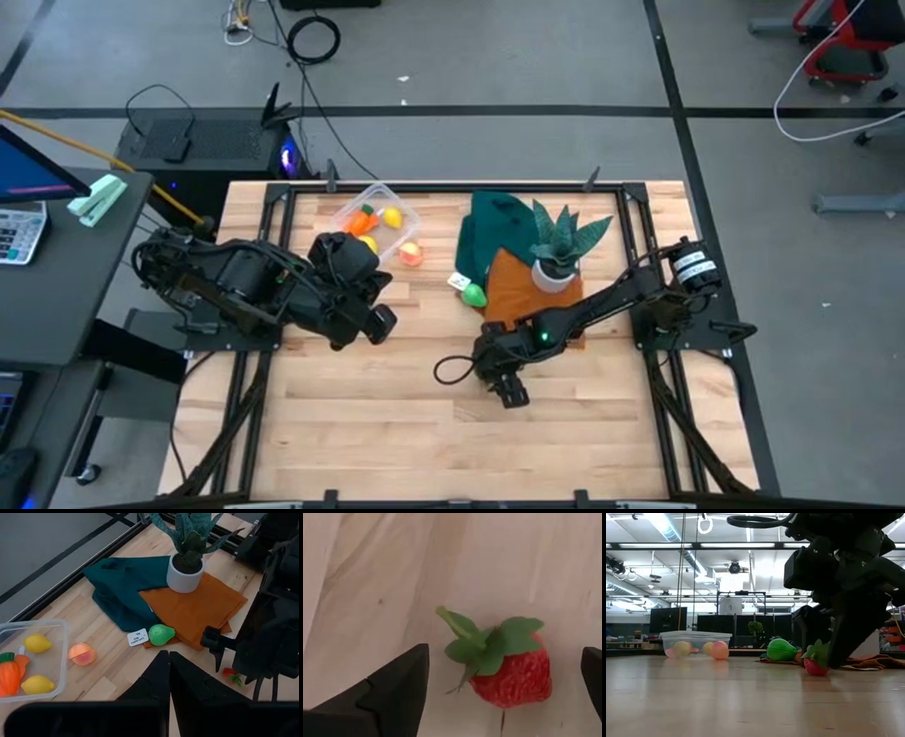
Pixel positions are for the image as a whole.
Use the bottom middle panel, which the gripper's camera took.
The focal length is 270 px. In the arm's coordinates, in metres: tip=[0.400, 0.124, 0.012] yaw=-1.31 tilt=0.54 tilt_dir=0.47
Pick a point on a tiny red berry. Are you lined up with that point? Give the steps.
Tiny red berry: pixel (508, 673)
Going straight down, the gripper lands at: (504, 656)
Gap right in the image ≈ 0.002 m
Gap up in the image ≈ -0.006 m
Image right, in the arm's axes = (cos(yaw), sin(yaw)) = (cos(-1.31), sin(-1.31)) = (0.258, -0.966)
Image up, in the arm's axes = (-sin(yaw), cos(yaw)) = (0.966, 0.258)
Move = gap right * image right + gap up * image up = 0.002 * (0.258, -0.966) + (-0.006) * (0.966, 0.258) = (-0.005, -0.003) m
New position = tip + move = (0.400, 0.124) + (-0.005, -0.003) = (0.395, 0.121) m
Distance to move = sqrt((-0.005)^2 + (-0.003)^2) = 0.006 m
Lined up (within 0.02 m)? 0.006 < 0.02, so yes
